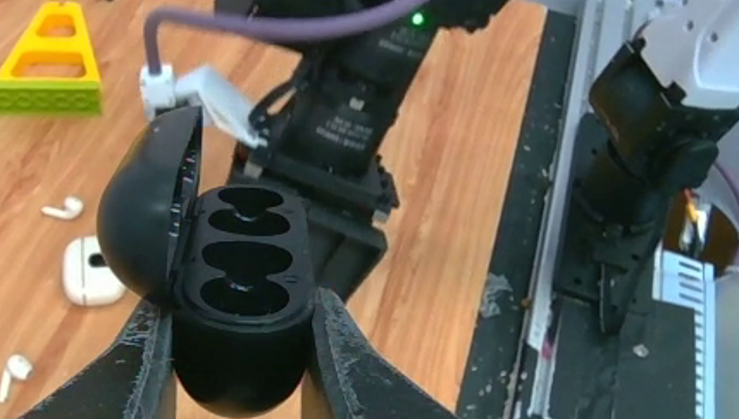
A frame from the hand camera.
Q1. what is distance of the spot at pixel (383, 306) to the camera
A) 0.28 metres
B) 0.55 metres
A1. B

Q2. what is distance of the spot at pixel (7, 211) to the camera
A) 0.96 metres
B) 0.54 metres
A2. B

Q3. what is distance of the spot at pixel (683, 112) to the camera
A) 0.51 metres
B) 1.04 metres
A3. A

